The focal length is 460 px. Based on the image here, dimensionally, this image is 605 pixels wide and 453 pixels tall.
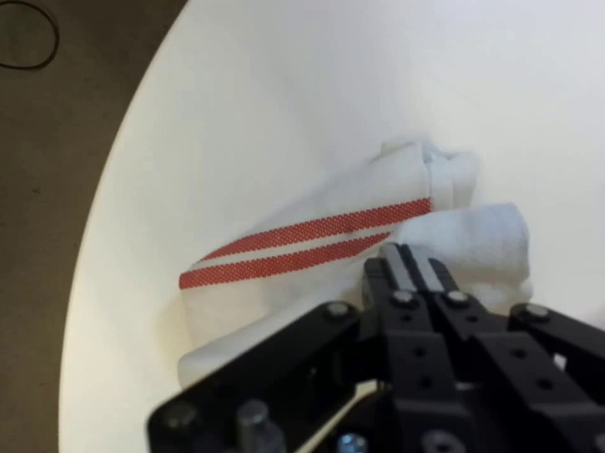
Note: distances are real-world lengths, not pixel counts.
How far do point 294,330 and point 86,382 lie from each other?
0.227m

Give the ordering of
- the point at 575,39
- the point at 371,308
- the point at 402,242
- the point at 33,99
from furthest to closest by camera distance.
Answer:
the point at 33,99, the point at 575,39, the point at 402,242, the point at 371,308

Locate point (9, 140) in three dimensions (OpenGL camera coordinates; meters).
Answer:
(-0.626, 0.184, -1.011)

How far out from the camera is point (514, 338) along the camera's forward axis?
0.336 ft

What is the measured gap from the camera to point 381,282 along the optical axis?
0.495ft

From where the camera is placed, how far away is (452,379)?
0.295 ft

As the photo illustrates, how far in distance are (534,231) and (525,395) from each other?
0.686ft

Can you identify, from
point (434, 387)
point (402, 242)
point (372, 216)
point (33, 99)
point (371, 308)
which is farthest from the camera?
point (33, 99)

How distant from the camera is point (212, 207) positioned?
0.281m

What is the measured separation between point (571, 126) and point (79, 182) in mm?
971

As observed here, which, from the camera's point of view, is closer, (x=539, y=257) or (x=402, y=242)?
(x=402, y=242)

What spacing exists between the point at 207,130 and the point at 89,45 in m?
0.885

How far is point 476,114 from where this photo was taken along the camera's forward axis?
270mm

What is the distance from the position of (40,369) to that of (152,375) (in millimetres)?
885

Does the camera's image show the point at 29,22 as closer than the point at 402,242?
No

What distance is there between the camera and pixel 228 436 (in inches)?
3.39

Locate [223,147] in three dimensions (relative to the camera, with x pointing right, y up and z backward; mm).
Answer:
(-48, 48, -281)

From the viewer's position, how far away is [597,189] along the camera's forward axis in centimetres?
26.7

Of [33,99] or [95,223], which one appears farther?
[33,99]

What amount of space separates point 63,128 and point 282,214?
3.031 feet

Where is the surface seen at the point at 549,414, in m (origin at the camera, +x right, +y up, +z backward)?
(0.042, -0.032, -0.077)

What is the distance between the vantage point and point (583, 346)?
0.106m

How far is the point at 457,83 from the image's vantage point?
0.891 ft
